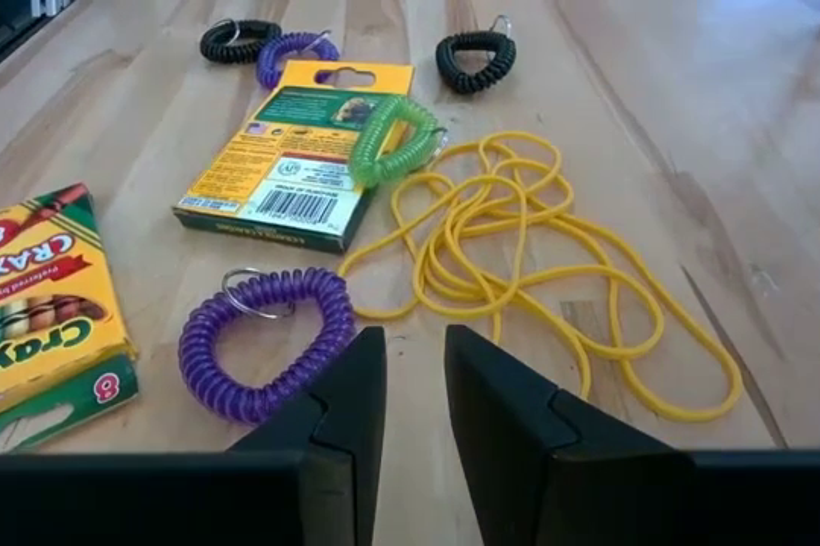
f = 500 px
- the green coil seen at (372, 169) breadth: 2.9 cm.
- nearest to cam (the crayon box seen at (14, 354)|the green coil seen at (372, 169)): The crayon box.
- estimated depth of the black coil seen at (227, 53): 29.4 cm.
